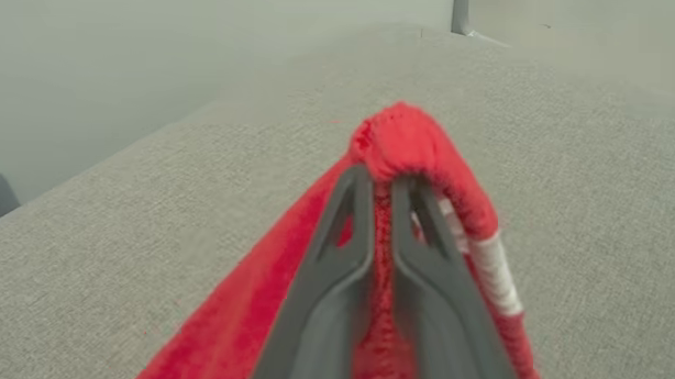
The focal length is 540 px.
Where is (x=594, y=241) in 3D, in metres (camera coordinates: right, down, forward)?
(0.165, 0.033, 0.341)

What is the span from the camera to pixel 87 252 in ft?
1.104

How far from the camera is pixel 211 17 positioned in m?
0.750

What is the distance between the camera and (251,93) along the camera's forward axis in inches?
19.41

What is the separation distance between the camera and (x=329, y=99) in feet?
1.568

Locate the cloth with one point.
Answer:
(413, 146)

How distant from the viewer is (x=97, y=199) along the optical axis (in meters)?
0.378

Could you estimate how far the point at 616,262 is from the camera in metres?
0.328

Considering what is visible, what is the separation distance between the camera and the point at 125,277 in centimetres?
31.8

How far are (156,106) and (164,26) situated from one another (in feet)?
0.363

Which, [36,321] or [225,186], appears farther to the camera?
[225,186]

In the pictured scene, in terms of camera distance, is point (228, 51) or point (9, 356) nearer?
point (9, 356)

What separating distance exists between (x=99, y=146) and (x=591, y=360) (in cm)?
63.1

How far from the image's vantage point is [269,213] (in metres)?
0.357

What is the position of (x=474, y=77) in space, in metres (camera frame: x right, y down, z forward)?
(0.135, -0.110, 0.515)

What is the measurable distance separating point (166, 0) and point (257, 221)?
460 mm

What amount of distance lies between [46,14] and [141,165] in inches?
11.94
